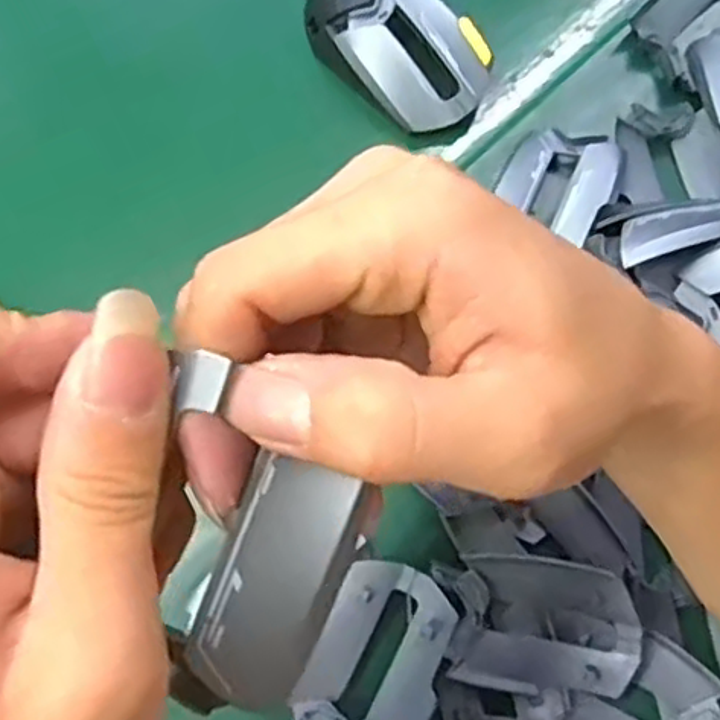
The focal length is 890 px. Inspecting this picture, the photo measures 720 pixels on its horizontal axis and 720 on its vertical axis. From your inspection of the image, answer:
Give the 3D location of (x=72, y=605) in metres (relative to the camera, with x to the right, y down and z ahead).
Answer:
(-0.049, 0.041, 0.159)

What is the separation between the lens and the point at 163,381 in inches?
6.69

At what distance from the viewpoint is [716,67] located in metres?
0.442

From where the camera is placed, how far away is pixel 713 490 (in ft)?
0.831

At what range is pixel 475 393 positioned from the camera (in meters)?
0.169

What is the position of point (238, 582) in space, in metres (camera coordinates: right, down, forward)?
(-0.024, 0.044, 0.184)

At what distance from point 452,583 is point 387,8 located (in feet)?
0.947

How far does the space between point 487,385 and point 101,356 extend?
0.234ft

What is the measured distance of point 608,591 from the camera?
37.4 cm

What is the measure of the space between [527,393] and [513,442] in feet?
0.035

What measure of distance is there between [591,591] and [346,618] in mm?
105

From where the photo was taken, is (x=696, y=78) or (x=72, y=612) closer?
(x=72, y=612)

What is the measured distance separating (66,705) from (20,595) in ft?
0.067

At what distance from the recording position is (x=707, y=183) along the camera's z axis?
0.444 meters

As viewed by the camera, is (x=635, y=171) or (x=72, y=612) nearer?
(x=72, y=612)

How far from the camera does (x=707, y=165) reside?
17.44 inches

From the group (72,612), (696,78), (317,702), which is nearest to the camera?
(72,612)

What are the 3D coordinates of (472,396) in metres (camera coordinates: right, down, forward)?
(0.022, 0.006, 0.169)

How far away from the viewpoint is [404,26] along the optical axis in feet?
1.479

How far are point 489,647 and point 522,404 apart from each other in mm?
257

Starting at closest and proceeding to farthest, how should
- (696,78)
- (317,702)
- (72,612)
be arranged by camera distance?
(72,612), (317,702), (696,78)

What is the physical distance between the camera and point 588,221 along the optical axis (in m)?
0.423
